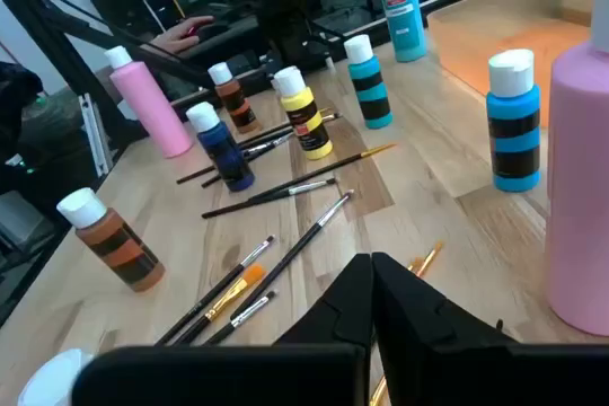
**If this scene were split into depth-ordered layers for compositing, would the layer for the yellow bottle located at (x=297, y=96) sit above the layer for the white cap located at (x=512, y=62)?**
no

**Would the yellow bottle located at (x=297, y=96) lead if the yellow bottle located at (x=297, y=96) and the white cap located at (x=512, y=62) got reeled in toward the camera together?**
no

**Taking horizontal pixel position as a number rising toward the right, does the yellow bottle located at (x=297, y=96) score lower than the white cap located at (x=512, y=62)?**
yes

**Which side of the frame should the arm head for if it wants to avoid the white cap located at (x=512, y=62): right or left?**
left

